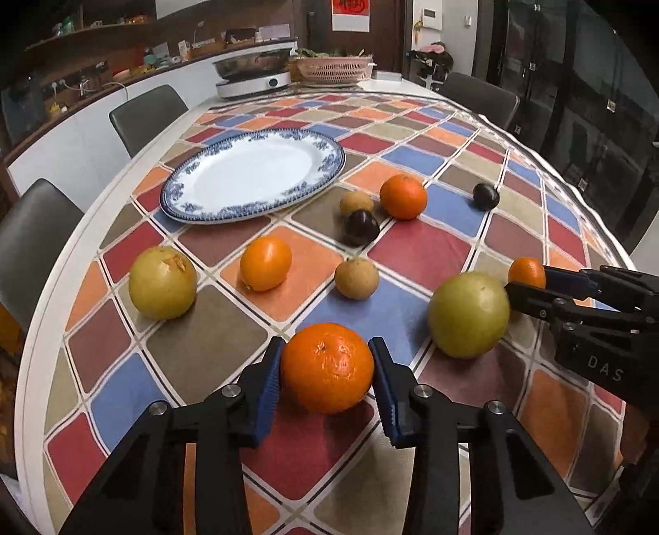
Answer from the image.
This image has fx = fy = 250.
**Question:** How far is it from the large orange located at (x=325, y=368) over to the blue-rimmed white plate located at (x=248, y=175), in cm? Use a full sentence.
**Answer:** The vector from the large orange located at (x=325, y=368) to the blue-rimmed white plate located at (x=248, y=175) has a length of 24.2 cm.

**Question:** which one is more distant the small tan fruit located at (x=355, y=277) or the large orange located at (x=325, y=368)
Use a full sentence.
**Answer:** Looking at the small tan fruit located at (x=355, y=277) and the large orange located at (x=325, y=368), the one further back is the small tan fruit.

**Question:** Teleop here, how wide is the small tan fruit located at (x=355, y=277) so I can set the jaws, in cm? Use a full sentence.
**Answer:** The width across the small tan fruit located at (x=355, y=277) works out to 2.6 cm.

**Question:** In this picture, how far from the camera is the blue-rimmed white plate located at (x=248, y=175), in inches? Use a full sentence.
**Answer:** From the lens, the blue-rimmed white plate located at (x=248, y=175) is about 10.1 in away.

